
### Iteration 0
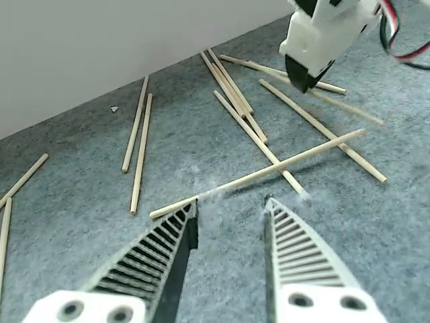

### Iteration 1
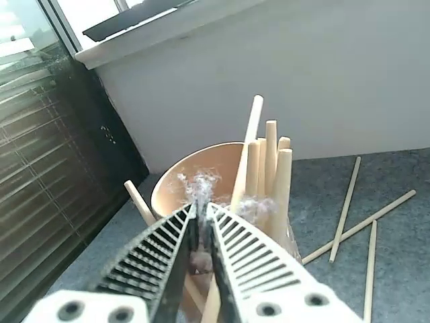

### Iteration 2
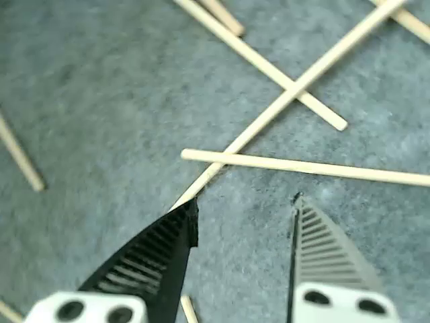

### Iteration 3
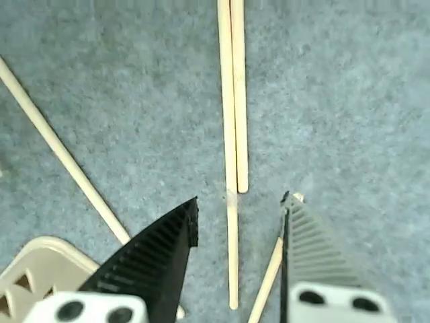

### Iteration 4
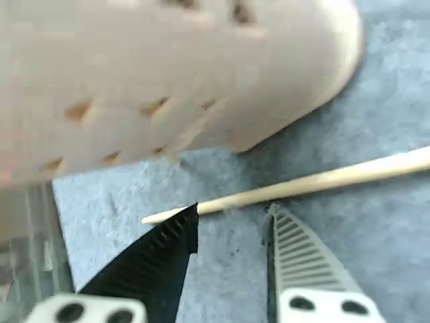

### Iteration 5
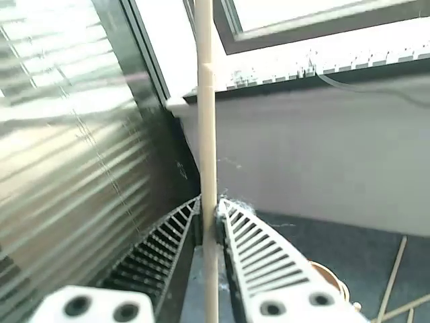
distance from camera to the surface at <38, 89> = 549 millimetres
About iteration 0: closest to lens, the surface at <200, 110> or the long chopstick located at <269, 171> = the long chopstick located at <269, 171>
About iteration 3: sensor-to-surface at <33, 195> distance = 169 millimetres
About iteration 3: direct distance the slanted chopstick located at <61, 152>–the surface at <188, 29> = 85 millimetres
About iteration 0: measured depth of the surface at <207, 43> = 503 millimetres
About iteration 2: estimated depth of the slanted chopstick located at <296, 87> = 144 millimetres
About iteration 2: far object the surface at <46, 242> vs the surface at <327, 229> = the surface at <46, 242>
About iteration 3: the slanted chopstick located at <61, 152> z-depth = 150 millimetres
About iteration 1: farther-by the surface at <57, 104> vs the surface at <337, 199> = 151 millimetres
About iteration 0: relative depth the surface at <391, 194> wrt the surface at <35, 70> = -180 millimetres
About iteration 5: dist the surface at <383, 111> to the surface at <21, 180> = 625 millimetres
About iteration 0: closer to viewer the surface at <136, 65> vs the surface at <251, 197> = the surface at <251, 197>
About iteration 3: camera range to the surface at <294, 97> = 136 millimetres
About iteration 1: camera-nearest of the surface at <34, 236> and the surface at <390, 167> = the surface at <390, 167>
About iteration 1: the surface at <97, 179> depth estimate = 605 millimetres
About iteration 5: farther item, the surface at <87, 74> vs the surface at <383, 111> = the surface at <87, 74>
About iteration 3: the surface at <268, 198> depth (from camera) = 157 millimetres
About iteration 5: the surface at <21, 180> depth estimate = 538 millimetres
